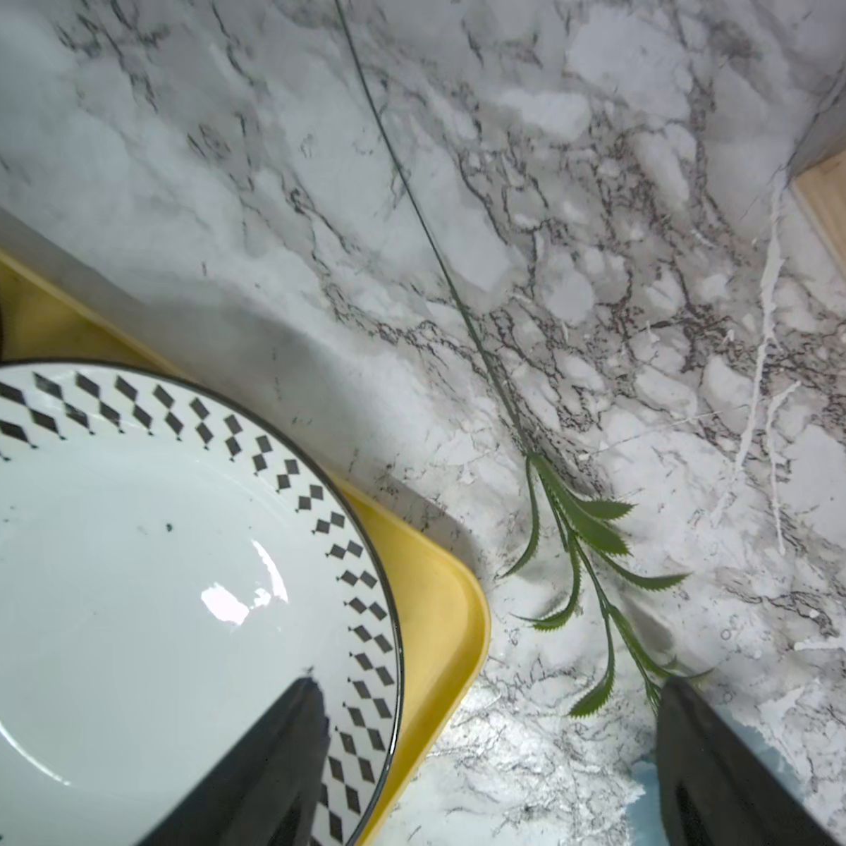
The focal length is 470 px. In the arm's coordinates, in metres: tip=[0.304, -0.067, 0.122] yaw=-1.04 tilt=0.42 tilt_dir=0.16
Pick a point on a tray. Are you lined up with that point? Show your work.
Tray: at (442, 601)
Where the gripper would land: (440, 532)
Error right in the picture ≈ 0.000 m
Error up in the picture ≈ -0.027 m
Picture right, in the arm's axes = (cos(yaw), sin(yaw)) = (cos(-1.04), sin(-1.04)) = (0.506, -0.862)
Picture up, in the arm's axes = (-sin(yaw), cos(yaw)) = (0.862, 0.506)
Move = error right × picture right + error up × picture up = 0.000 × (0.506, -0.862) + (-0.027) × (0.862, 0.506) = (-0.023, -0.014) m
Goal = tip + move = (0.304, -0.067) + (-0.023, -0.014) = (0.281, -0.081) m
Distance to move = √((-0.023)² + (-0.014)²) = 0.027 m
Lined up (within 0.02 m)? 0.027 ≥ 0.02, so no
